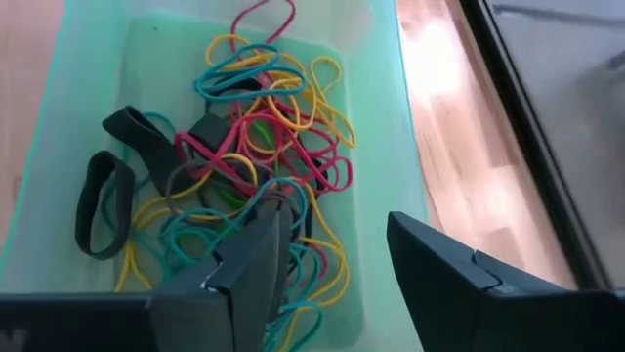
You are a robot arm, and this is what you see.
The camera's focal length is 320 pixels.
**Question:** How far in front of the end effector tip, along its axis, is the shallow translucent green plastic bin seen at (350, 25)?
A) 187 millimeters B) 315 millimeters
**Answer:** A

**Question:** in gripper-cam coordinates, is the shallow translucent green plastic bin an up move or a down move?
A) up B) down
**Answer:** A

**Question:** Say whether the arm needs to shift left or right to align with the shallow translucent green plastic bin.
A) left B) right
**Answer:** B

